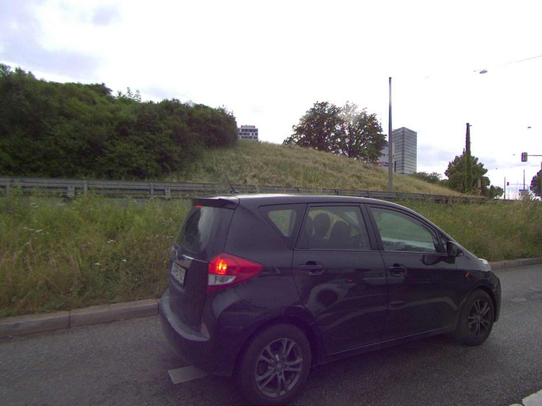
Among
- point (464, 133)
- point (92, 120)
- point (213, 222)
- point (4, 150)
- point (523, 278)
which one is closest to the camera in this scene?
point (213, 222)

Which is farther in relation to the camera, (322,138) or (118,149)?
(322,138)

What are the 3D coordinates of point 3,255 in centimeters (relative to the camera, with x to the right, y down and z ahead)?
(-377, 71, 473)

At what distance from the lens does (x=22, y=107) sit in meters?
18.2

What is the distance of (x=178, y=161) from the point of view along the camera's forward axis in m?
25.8

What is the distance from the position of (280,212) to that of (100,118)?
22446 mm

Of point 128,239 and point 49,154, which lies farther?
point 49,154

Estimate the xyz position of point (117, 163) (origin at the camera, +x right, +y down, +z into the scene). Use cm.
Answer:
(-980, -243, 2138)

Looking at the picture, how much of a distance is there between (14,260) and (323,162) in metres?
34.4

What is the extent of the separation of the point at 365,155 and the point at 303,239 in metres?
48.2

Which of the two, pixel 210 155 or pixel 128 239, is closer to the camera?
pixel 128 239

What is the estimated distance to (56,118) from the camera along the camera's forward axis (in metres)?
20.3

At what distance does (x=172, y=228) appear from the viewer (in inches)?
109

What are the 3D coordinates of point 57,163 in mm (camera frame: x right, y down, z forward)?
(-12384, -2218, 19489)

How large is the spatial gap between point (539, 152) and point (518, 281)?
38.0m

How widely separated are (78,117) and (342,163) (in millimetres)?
26519

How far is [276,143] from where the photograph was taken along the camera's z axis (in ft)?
135

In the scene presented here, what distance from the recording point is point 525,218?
1013cm

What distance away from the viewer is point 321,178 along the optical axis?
29.9m

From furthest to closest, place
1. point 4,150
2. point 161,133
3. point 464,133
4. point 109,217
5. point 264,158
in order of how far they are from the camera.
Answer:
1. point 464,133
2. point 264,158
3. point 161,133
4. point 4,150
5. point 109,217

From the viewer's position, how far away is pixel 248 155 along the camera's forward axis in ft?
102

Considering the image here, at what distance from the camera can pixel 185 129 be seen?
25527 mm

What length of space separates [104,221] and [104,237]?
27 cm
